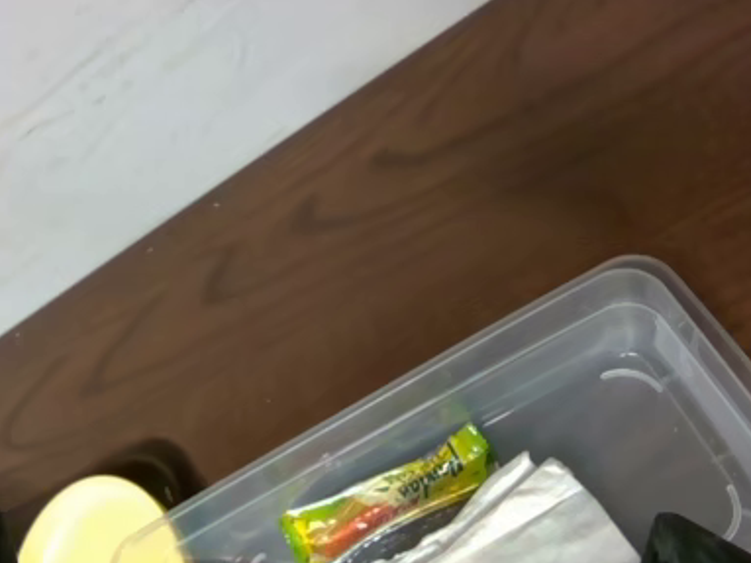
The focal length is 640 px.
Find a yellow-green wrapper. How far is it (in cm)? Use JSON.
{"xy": [328, 526], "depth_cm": 36.3}
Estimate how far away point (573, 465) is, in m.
0.342
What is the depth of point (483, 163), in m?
0.432
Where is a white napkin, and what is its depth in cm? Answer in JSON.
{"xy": [532, 550], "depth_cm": 32.1}
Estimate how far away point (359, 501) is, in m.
0.362
